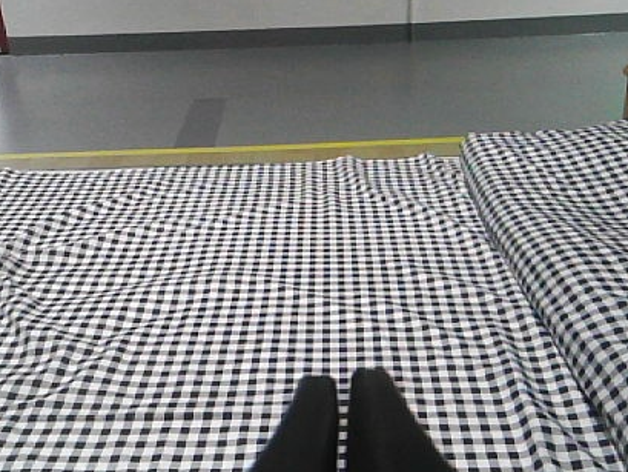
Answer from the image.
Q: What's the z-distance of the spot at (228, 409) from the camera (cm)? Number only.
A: 82.3
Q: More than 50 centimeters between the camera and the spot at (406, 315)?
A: yes
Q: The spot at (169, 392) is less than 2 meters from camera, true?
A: yes
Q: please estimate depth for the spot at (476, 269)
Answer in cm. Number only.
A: 106.9
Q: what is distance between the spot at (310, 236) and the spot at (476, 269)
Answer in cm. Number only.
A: 27.2
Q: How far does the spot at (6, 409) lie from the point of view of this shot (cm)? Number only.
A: 84.1
